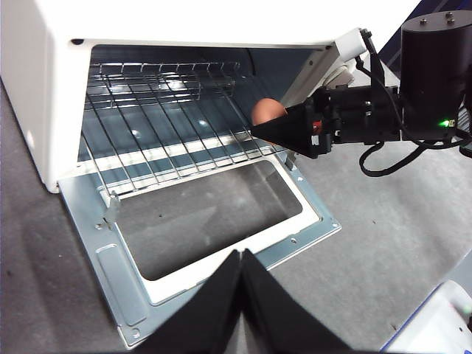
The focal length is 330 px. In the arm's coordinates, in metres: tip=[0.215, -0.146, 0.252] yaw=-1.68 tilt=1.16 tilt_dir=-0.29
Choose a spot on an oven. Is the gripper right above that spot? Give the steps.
Oven: at (43, 88)
Spot straight below the gripper: below the image
Error right in the image ≈ -0.121 m
Error up in the image ≈ 0.141 m
Image right, in the arm's axes = (cos(yaw), sin(yaw)) = (cos(-1.68), sin(-1.68)) = (-0.109, -0.994)
Image up, in the arm's axes = (-sin(yaw), cos(yaw)) = (0.994, -0.109)
Move = error right × image right + error up × image up = -0.121 × (-0.109, -0.994) + 0.141 × (0.994, -0.109) = (0.153, 0.105) m
New position = tip + move = (0.215, -0.146) + (0.153, 0.105) = (0.368, -0.041) m
Distance to move = √(0.153² + 0.105²) = 0.186 m
Lined up (within 0.02 m)? 0.186 ≥ 0.02, so no
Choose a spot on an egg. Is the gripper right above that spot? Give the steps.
Egg: at (267, 112)
Spot straight below the gripper: below the image
Error right in the image ≈ 0.074 m
Error up in the image ≈ 0.268 m
Image right, in the arm's axes = (cos(yaw), sin(yaw)) = (cos(-1.68), sin(-1.68)) = (-0.109, -0.994)
Image up, in the arm's axes = (-sin(yaw), cos(yaw)) = (0.994, -0.109)
Move = error right × image right + error up × image up = 0.074 × (-0.109, -0.994) + 0.268 × (0.994, -0.109) = (0.258, -0.103) m
New position = tip + move = (0.215, -0.146) + (0.258, -0.103) = (0.473, -0.249) m
Distance to move = √(0.258² + (-0.103)²) = 0.278 m
Lined up (within 0.02 m)? 0.278 ≥ 0.02, so no
